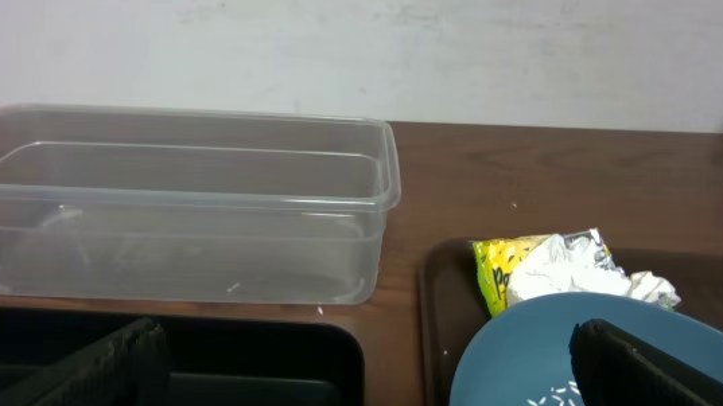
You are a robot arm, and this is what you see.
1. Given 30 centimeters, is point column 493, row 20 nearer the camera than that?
No.
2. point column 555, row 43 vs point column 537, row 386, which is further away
Point column 555, row 43.
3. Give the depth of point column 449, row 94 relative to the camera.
60 centimeters.
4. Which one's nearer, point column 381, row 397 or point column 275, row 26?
Point column 381, row 397.
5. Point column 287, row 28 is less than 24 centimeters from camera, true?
No.
